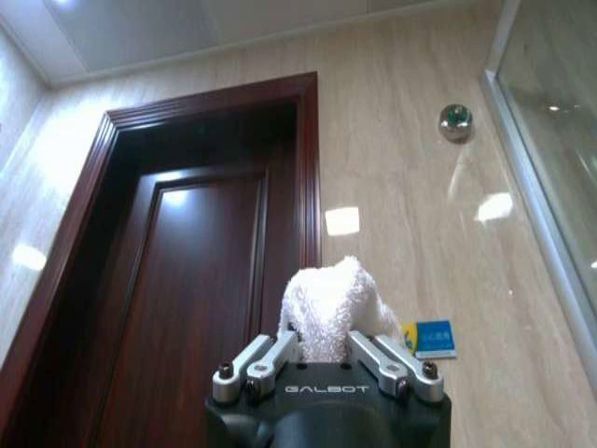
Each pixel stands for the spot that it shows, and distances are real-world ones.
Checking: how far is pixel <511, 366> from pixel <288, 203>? 26.4 inches
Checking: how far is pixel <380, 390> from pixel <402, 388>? 0.4 inches
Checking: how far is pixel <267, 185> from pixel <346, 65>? 17.2 inches
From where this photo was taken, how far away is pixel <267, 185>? 41.1 inches
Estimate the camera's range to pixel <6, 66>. 48.6 inches
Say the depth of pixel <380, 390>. 5.3 inches
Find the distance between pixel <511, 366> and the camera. 23.7 inches
